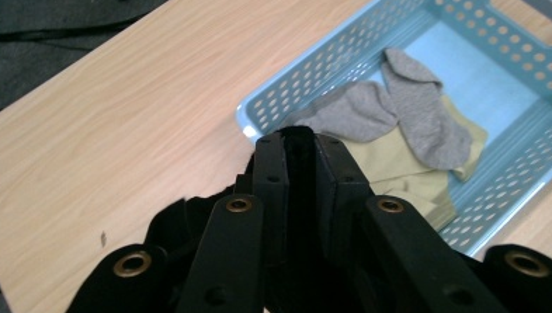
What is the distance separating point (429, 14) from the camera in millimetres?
373

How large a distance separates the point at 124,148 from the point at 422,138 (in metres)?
0.329

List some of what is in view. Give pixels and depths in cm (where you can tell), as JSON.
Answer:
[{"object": "black sock", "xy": [301, 202]}, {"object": "yellow cloth", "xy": [392, 166], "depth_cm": 32.0}, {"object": "grey socks", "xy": [401, 108], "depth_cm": 33.2}]

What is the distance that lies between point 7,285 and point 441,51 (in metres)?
0.544

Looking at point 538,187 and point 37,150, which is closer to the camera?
point 538,187

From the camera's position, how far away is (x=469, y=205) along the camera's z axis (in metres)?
0.294

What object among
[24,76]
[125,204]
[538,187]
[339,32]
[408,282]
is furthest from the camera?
[24,76]

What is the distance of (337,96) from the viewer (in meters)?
0.344

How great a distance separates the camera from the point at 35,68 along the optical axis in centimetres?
114.2

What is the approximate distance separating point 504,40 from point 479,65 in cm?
3.3

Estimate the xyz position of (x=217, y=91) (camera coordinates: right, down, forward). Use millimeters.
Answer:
(-71, -77, 366)

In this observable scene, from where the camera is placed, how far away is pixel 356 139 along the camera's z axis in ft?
1.057

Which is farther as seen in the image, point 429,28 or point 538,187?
point 429,28

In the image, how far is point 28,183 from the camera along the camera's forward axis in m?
0.347

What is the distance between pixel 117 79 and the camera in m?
0.380

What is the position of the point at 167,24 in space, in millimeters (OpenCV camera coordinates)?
(-142, -173, 400)

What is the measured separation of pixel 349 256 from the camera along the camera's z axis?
87 millimetres

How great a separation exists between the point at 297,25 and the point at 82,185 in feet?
1.046
